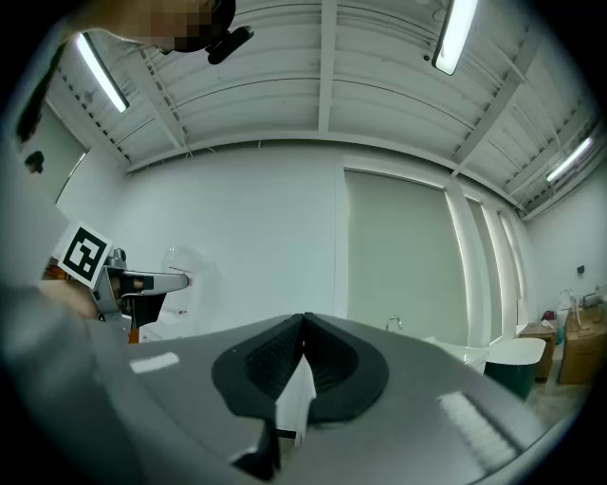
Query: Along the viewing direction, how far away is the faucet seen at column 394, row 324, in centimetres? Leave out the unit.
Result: 99.1
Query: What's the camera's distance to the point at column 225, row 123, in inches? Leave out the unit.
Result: 50.3
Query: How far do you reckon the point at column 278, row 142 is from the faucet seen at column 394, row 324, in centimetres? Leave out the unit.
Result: 219.9
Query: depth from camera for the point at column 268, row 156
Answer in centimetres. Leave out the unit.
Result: 138.5
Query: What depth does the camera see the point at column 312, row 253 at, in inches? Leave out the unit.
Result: 39.6
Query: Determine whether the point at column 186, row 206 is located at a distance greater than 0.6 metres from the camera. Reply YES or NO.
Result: YES
